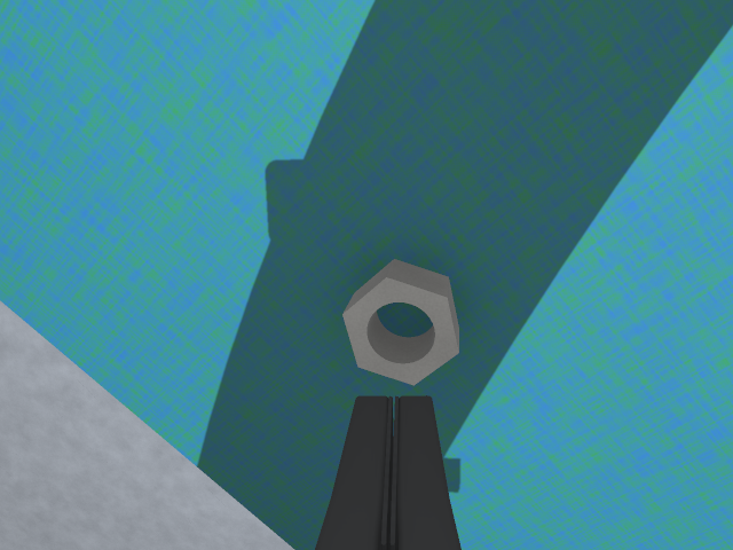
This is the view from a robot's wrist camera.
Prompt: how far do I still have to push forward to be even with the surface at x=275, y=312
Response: Around 2.1 inches forward.

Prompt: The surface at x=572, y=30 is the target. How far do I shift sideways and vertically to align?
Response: Go 1.8 inches to the right and 3.4 inches up.

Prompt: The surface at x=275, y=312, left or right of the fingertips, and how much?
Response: Estimate: 1.7 inches to the left.

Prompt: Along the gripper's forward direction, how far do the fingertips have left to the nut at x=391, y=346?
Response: Around 1.5 inches to go.

